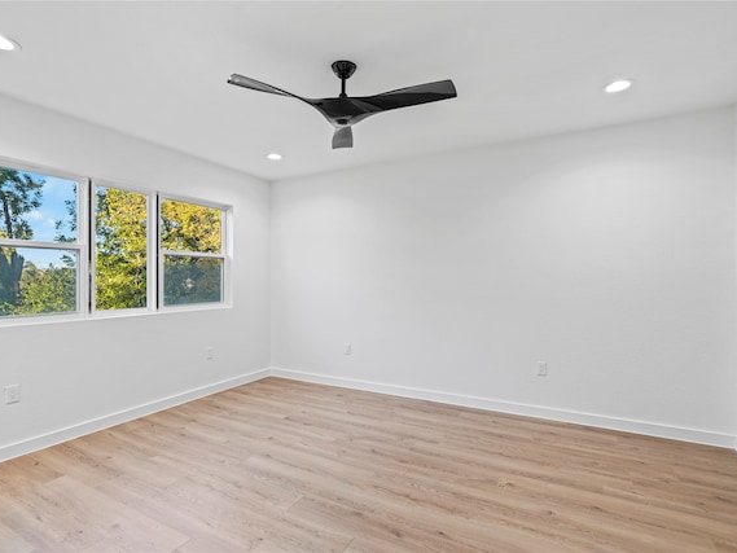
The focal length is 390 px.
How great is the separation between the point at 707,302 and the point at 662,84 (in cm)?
165

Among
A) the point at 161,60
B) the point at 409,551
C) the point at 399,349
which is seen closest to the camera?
the point at 409,551

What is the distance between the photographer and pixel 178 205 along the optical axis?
158 inches

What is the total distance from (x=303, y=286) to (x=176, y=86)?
2.73 metres

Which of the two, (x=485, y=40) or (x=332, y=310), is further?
(x=332, y=310)

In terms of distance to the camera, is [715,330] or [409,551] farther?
[715,330]

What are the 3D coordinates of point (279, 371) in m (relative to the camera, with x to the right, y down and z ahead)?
(-1.14, 1.20, 4.97)

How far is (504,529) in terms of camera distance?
6.58ft

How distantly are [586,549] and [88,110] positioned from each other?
412cm

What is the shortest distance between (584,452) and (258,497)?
2284 mm

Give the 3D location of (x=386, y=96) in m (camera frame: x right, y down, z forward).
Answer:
(0.10, -0.98, 2.16)

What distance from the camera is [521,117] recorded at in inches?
124

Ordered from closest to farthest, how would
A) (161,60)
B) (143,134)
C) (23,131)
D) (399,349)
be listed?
(161,60), (23,131), (143,134), (399,349)

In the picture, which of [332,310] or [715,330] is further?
[332,310]

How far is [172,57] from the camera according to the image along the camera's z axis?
2.22m

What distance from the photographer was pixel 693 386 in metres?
3.13

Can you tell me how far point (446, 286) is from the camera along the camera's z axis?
4.03m

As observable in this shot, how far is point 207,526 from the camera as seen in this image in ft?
6.47

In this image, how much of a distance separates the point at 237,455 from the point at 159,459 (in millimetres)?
523

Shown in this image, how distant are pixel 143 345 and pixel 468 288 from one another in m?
3.11

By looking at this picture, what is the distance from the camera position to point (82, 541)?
6.00 feet

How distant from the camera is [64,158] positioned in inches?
117

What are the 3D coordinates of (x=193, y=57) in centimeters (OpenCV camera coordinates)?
(-100, -125, 222)
